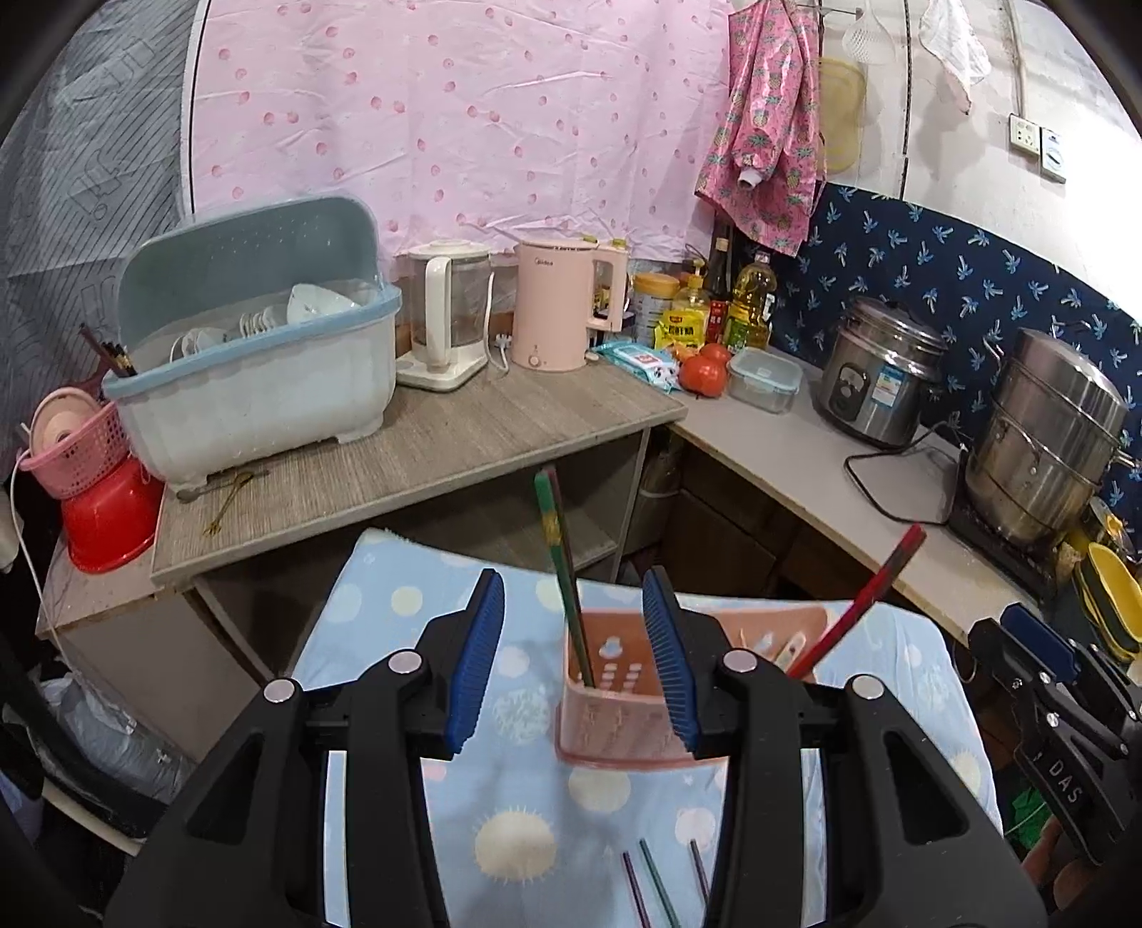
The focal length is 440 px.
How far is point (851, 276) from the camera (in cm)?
87.3
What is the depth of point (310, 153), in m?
0.46
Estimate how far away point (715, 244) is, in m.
0.98
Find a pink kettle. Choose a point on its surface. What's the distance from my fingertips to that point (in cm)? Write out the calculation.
Where the fingertips would meet: pixel (571, 578), depth ≈ 13.1 cm
Pink kettle: pixel (553, 327), depth ≈ 74.0 cm
Ahead = object depth − fingertip depth = 74.0 − 13.1 = 60.9 cm
Right of the fingertips ≈ -3.2 cm
Down from the fingertips ≈ -27.3 cm
Distance = √(ahead² + right² + down²) = √(60.9² + (-3.2)² + (-27.3)²) = 66.8 cm
